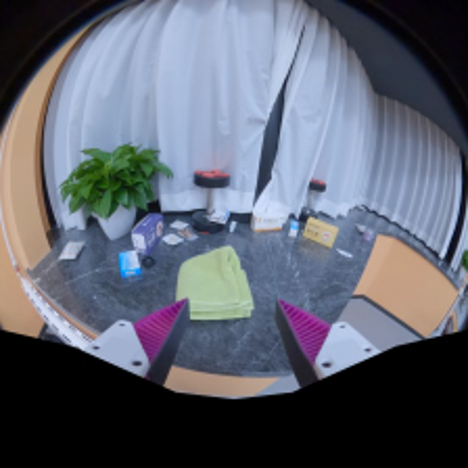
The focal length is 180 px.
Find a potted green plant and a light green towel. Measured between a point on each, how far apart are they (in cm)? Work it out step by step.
Potted green plant: pixel (111, 186), depth ~ 49.8 cm
Light green towel: pixel (216, 283), depth ~ 48.0 cm
Offset across the image ~ 46.4 cm
Depth offset = 49.8 - 48.0 = 1.8 cm
Straight-line distance = sqrt(offset across the image**2 + depth offset**2) = sqrt(46.4**2 + 1.8**2) = 46.4 cm
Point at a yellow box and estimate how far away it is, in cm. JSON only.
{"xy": [318, 230], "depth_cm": 86.3}
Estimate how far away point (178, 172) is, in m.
0.78
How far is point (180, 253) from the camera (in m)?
0.68
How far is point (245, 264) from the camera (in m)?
0.67
